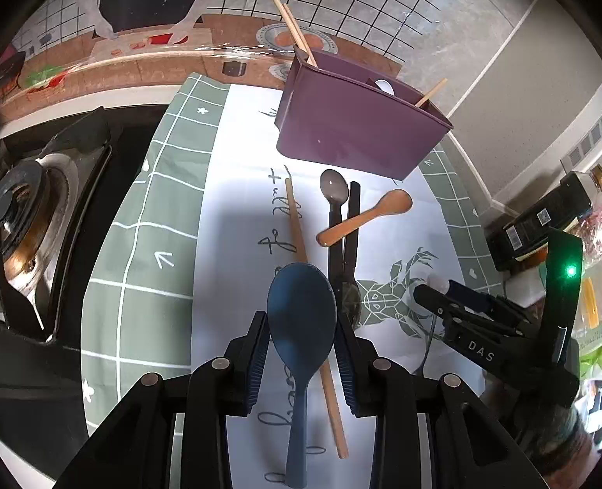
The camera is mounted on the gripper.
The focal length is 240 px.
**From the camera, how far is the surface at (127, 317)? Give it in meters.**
about 0.114 m

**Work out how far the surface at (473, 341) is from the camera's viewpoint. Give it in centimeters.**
about 11.6 cm

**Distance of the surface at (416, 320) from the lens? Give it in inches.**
about 7.9 in

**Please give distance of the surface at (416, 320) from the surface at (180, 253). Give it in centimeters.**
about 20.9 cm

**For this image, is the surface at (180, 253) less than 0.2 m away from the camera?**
yes

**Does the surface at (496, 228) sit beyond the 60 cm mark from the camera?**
no

